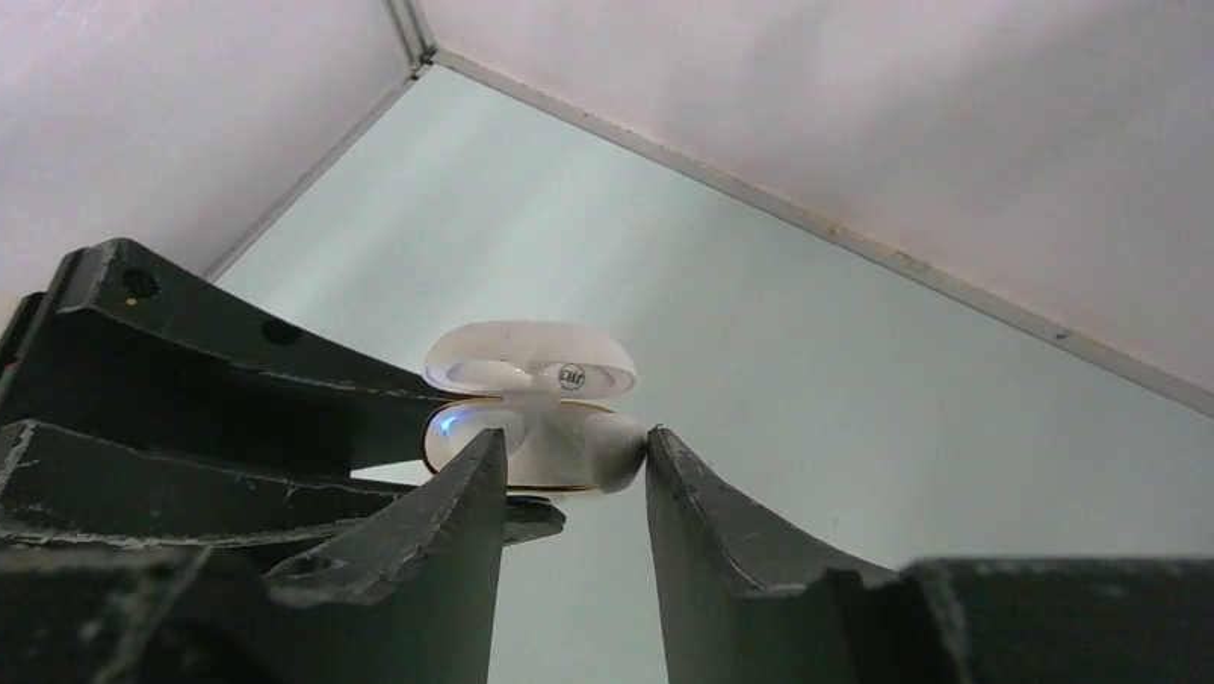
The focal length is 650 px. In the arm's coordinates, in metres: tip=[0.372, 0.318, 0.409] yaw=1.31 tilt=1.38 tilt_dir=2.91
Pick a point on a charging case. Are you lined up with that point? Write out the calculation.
Charging case: at (534, 369)
Going straight down, the gripper lands at: (638, 630)
Error right in the picture: about -0.009 m
Error up in the picture: about 0.016 m
Picture right, in the arm's axes = (cos(yaw), sin(yaw)) = (cos(1.31), sin(1.31)) = (0.258, 0.966)
Picture up, in the arm's axes = (-sin(yaw), cos(yaw)) = (-0.966, 0.258)
Move = error right * picture right + error up * picture up = -0.009 * (0.258, 0.966) + 0.016 * (-0.966, 0.258) = (-0.018, -0.005) m
Goal = tip + move = (0.372, 0.318) + (-0.018, -0.005) = (0.354, 0.313) m
Distance to move = sqrt((-0.018)^2 + (-0.005)^2) = 0.019 m
Lined up (within 0.02 m)? 0.019 < 0.02, so yes
